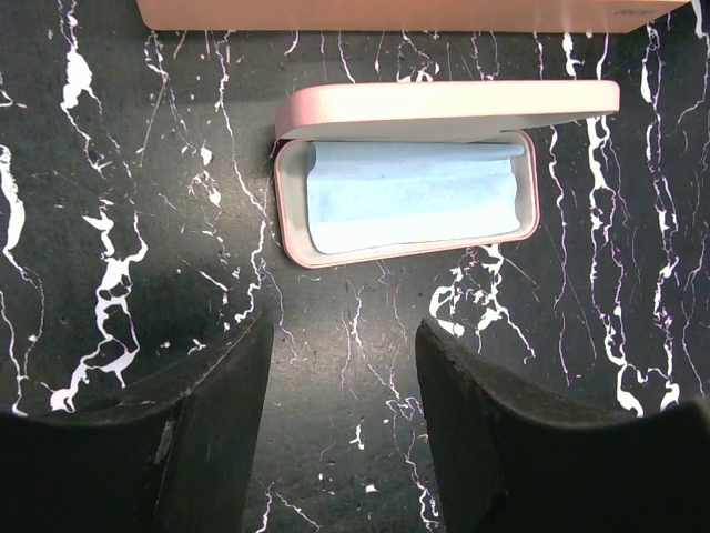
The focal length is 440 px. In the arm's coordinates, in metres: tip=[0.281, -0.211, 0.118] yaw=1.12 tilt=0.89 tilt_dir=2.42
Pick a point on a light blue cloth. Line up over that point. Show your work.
Light blue cloth: pixel (411, 195)
Spot straight below the gripper: (287, 298)
Offset right in the picture ≈ 0.072 m
Offset up in the picture ≈ 0.060 m
Picture right, in the arm's axes = (cos(yaw), sin(yaw)) = (cos(1.12), sin(1.12)) = (0.436, 0.900)
Picture up, in the arm's axes = (-sin(yaw), cos(yaw)) = (-0.900, 0.436)
Move = offset right × picture right + offset up × picture up = 0.072 × (0.436, 0.900) + 0.060 × (-0.900, 0.436) = (-0.023, 0.091) m
Goal = tip + move = (0.281, -0.211) + (-0.023, 0.091) = (0.258, -0.120) m
Distance to move = √((-0.023)² + 0.091²) = 0.094 m
Already lined up (within 0.02 m)? 0.094 ≥ 0.02, so no
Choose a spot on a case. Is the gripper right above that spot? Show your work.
Case: pixel (444, 106)
Spot straight below the gripper: (287, 298)
Offset right in the picture ≈ 0.047 m
Offset up in the picture ≈ 0.084 m
Picture right, in the arm's axes = (cos(yaw), sin(yaw)) = (cos(1.12), sin(1.12)) = (0.436, 0.900)
Picture up, in the arm's axes = (-sin(yaw), cos(yaw)) = (-0.900, 0.436)
Move = offset right × picture right + offset up × picture up = 0.047 × (0.436, 0.900) + 0.084 × (-0.900, 0.436) = (-0.055, 0.079) m
Goal = tip + move = (0.281, -0.211) + (-0.055, 0.079) = (0.226, -0.132) m
Distance to move = √((-0.055)² + 0.079²) = 0.096 m
Lined up (within 0.02 m)? 0.096 ≥ 0.02, so no
